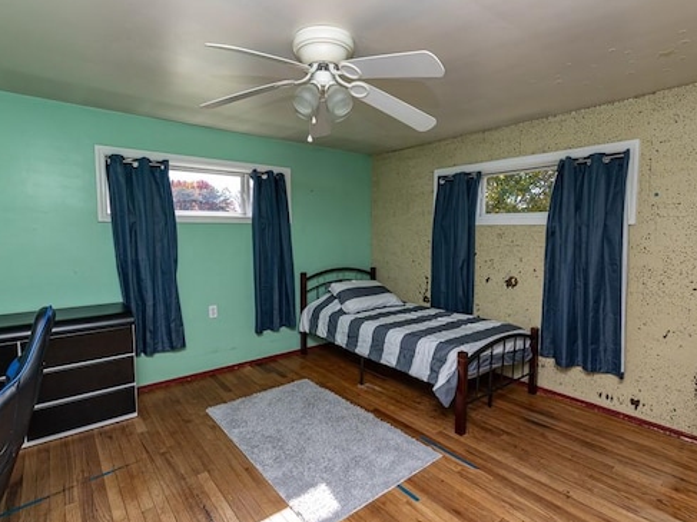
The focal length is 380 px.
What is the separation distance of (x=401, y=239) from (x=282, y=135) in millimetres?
1849

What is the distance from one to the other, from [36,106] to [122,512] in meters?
2.78

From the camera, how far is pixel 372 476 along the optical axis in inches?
88.1

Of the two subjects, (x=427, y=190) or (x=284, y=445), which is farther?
(x=427, y=190)

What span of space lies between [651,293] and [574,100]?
1519 millimetres

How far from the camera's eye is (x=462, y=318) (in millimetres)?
3621

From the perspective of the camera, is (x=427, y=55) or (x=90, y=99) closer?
(x=427, y=55)

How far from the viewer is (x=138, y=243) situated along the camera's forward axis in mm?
3133

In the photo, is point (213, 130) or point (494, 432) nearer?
point (494, 432)

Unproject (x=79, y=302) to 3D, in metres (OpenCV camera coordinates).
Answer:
(-2.16, 0.33, 2.98)

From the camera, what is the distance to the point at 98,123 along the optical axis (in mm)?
2963

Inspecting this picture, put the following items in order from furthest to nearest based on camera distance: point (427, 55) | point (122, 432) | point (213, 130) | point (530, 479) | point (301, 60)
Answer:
point (213, 130)
point (122, 432)
point (530, 479)
point (301, 60)
point (427, 55)

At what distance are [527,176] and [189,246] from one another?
10.5 feet

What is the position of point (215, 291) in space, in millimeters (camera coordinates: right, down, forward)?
(-1321, 292, 3708)

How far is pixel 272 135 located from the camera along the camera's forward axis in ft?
12.4

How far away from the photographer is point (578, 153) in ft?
10.0

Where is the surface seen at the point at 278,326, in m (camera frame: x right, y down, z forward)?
(-0.76, 0.70, 4.06)

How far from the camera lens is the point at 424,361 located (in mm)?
2874

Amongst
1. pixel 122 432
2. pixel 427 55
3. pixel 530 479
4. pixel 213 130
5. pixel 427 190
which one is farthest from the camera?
pixel 427 190

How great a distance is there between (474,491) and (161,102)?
3.34 meters

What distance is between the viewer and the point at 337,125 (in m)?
3.42

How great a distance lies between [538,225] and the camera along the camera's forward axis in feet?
11.0

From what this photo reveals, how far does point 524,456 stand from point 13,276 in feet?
12.3
